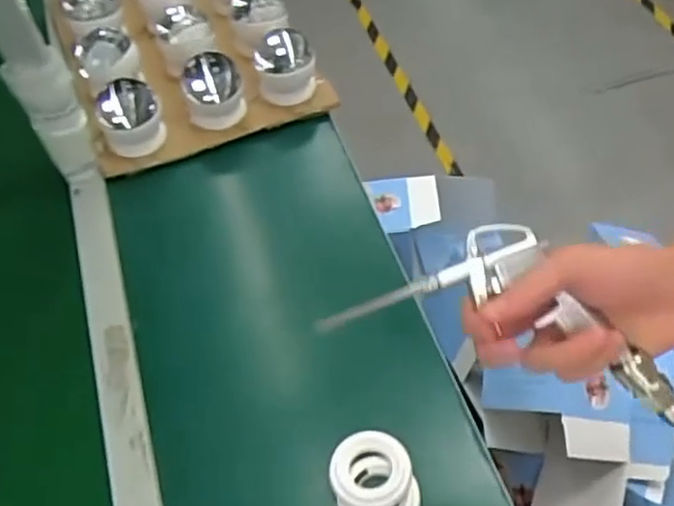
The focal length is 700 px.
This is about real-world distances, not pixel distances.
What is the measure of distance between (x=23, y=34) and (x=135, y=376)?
1.238ft

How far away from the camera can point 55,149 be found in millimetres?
847

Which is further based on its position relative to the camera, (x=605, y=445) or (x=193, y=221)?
(x=193, y=221)

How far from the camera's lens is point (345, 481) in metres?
0.625

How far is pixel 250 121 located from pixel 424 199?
0.250m

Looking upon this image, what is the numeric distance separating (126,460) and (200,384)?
1.088 ft

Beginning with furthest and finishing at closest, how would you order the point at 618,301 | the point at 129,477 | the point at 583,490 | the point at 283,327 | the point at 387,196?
the point at 283,327 → the point at 387,196 → the point at 583,490 → the point at 129,477 → the point at 618,301

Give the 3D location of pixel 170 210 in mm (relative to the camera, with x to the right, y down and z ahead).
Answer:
(-225, -57, 947)

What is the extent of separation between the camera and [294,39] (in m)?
0.888

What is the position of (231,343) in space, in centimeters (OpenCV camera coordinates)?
(-15.5, 13.3, 102.3)

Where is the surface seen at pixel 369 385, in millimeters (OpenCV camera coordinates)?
(49, 201, 1053)

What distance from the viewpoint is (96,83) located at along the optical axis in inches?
37.48

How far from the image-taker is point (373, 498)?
61.7cm

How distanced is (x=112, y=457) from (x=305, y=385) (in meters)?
0.410

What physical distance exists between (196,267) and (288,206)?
0.155 m

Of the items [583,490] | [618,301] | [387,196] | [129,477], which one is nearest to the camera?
[618,301]

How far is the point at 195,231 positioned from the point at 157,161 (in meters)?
0.115

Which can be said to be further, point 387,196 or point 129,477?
point 387,196

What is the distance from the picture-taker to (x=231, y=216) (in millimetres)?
978

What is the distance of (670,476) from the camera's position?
81.8cm

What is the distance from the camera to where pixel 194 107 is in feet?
3.051

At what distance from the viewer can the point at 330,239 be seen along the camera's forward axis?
1.029 meters

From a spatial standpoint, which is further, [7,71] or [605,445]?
[7,71]
